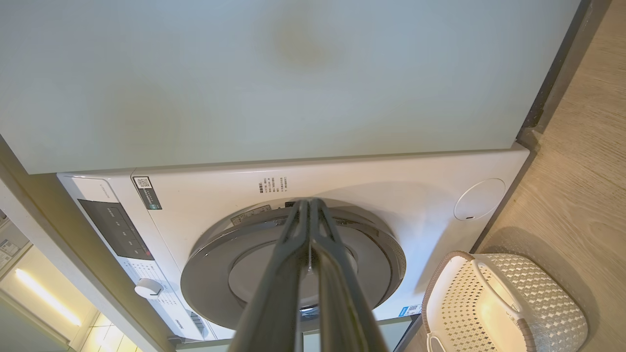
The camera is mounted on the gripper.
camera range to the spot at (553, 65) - 0.34 meters
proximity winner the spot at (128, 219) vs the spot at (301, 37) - the spot at (301, 37)
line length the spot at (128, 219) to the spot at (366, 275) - 0.46 meters
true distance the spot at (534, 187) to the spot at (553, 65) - 0.23 meters
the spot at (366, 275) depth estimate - 0.52 meters
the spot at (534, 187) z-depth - 0.45 meters
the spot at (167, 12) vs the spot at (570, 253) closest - the spot at (167, 12)
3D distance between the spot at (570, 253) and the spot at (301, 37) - 0.56 meters
